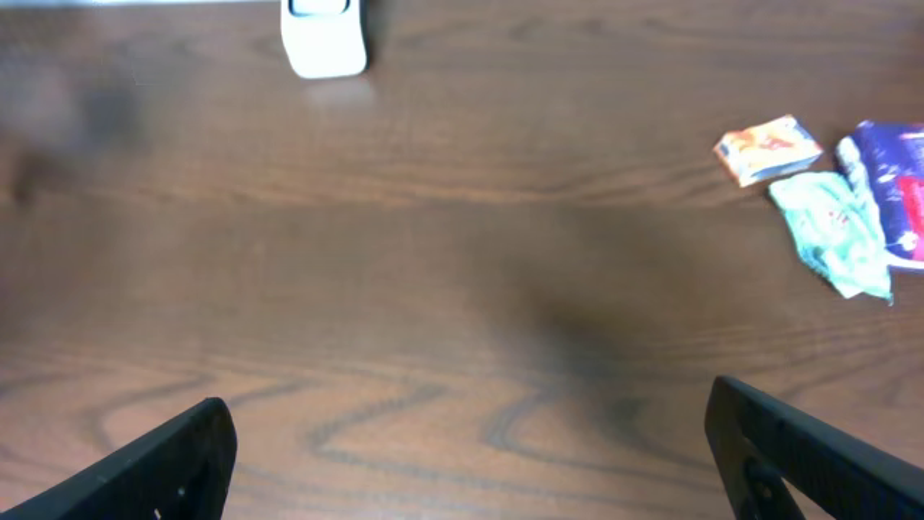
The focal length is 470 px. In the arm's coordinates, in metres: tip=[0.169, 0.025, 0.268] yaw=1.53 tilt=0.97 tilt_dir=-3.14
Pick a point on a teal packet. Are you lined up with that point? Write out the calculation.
Teal packet: pixel (835, 233)
Going straight down, the gripper lands at: (483, 505)
Offset right in the picture ≈ 0.292 m
Offset up in the picture ≈ 0.196 m
Picture right, in the arm's axes = (cos(yaw), sin(yaw)) = (cos(1.53), sin(1.53)) = (0.041, 0.999)
Picture up, in the arm's axes = (-sin(yaw), cos(yaw)) = (-0.999, 0.041)
Move = offset right × picture right + offset up × picture up = 0.292 × (0.041, 0.999) + 0.196 × (-0.999, 0.041) = (-0.184, 0.300) m
Target = tip + move = (0.169, 0.025) + (-0.184, 0.300) = (-0.015, 0.325) m
Distance to move = √((-0.184)² + 0.300²) = 0.352 m
Lined up (within 0.02 m)? 0.352 ≥ 0.02, so no
